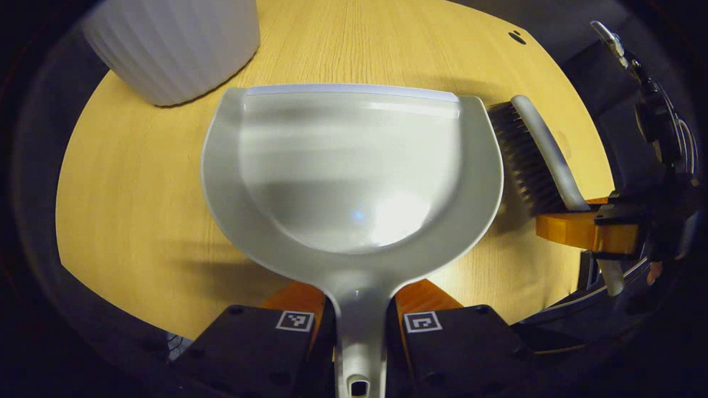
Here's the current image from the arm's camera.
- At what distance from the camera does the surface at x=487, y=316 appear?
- That's 0.069 m.
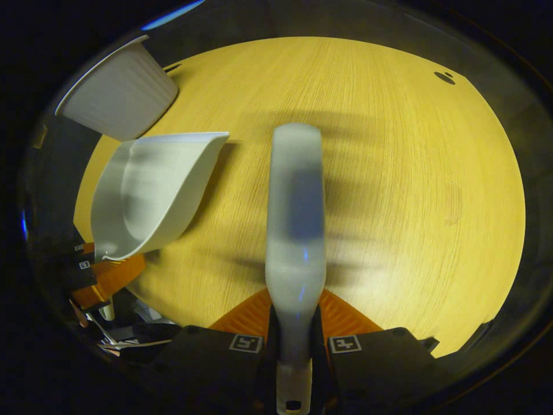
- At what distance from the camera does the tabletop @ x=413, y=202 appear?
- That's 0.146 m.
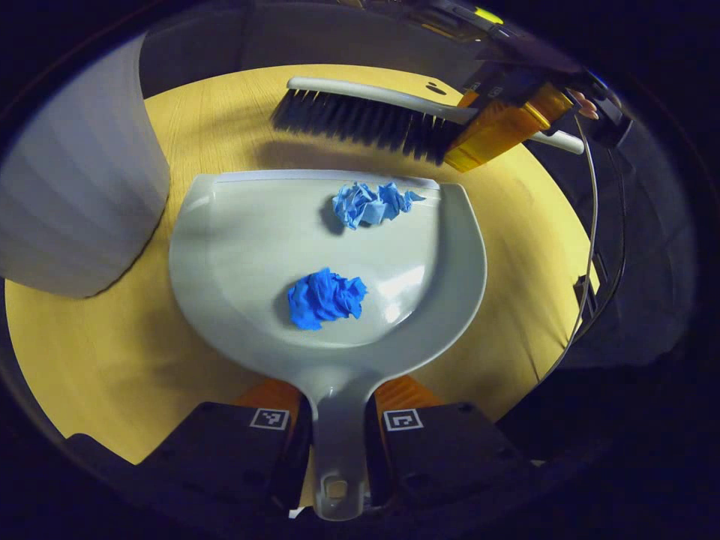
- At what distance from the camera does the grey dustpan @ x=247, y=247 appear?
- That's 0.132 m.
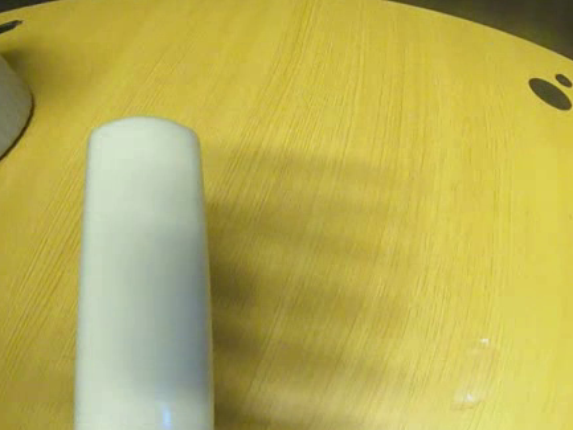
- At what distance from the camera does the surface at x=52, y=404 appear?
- That's 0.234 m.
